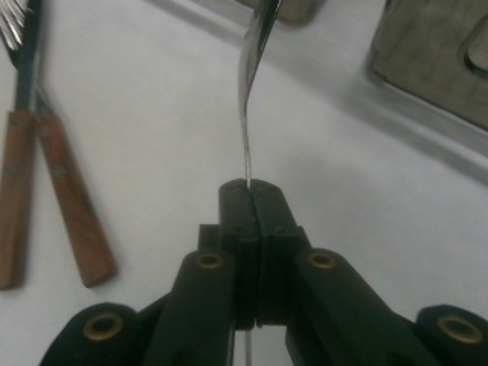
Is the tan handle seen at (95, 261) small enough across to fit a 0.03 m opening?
yes

